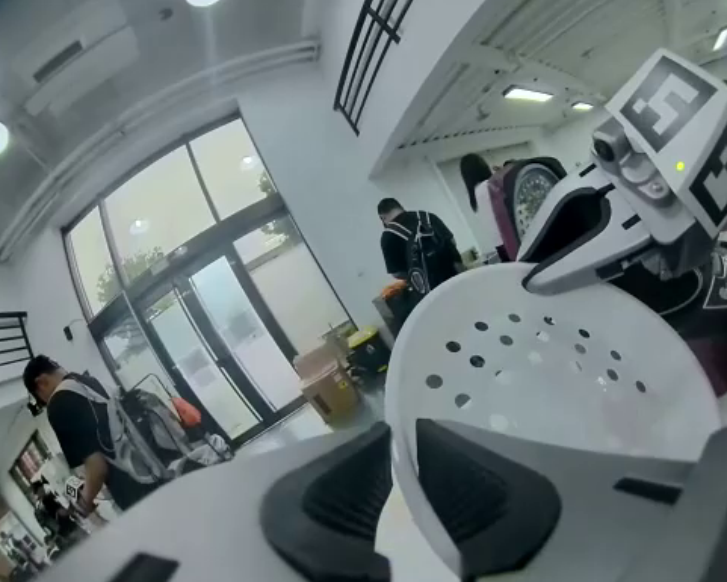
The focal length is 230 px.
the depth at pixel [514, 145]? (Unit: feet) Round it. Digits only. 13
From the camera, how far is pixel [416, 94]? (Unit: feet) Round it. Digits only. 5
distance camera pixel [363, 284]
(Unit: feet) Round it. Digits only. 10
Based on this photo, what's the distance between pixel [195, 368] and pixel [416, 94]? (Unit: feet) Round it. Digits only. 13
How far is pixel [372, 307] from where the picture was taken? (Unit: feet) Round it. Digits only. 10
